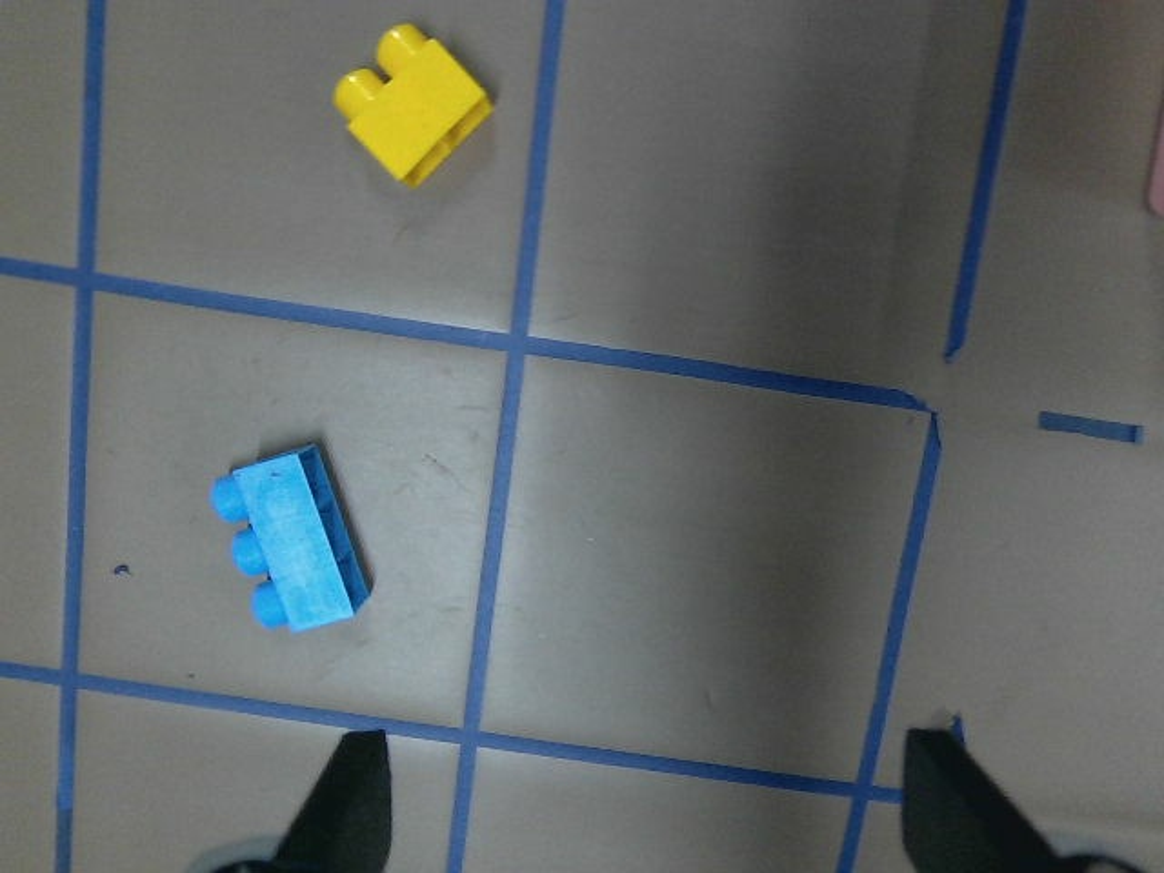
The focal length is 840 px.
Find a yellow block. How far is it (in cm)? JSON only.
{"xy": [410, 119], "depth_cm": 42.1}
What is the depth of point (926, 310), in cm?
46.5
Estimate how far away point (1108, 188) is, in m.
0.454
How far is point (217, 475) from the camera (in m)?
0.482
